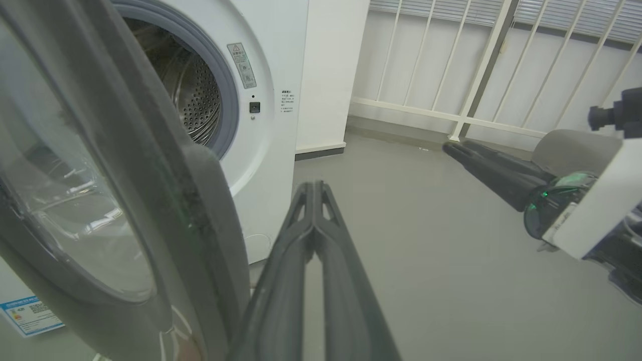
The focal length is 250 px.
Give me the range from the camera to point column 537, row 153. Report lengths in meters.
Roughly 1.22 meters from the viewpoint.

For this image, determine the depth of point column 345, row 97. Report lengths in meters.
It's 1.29 meters away.

Guess how far point column 583, row 100 is from the lens. Report lengths in meters.
About 1.20 meters from the camera.

Report the point-to-point distance between point column 583, row 100 and point column 515, row 98. Report lengths in meters.
About 0.31 meters apart.

Say the depth of point column 453, row 346. Report lengths in meters.
Approximately 0.60 meters.

